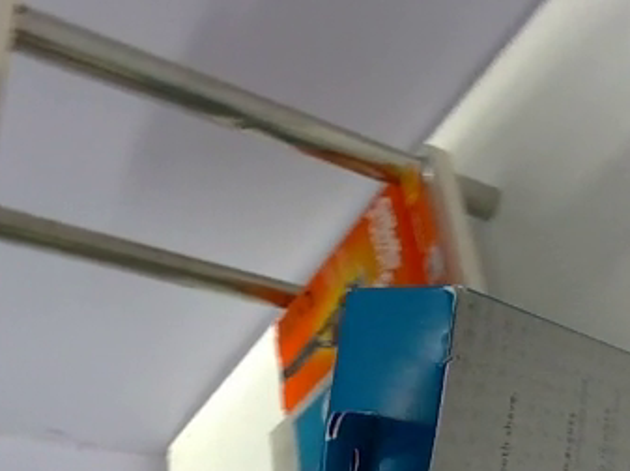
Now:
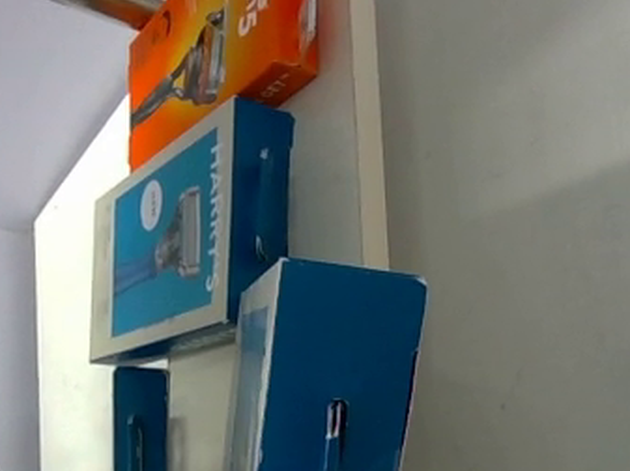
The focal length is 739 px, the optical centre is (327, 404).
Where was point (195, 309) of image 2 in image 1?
out of view
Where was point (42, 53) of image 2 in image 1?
[191, 315]
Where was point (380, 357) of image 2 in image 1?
moved
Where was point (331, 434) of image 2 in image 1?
moved
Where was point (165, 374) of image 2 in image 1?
out of view
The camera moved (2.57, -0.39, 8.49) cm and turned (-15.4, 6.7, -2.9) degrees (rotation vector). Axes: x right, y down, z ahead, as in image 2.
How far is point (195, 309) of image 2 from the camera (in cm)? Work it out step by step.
Same point in image 1: out of view, so can't triangulate
Estimated depth ≈ 36.4 cm
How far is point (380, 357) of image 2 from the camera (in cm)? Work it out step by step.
Same point in image 1: it moved, so can't triangulate
Estimated depth ≈ 17.4 cm
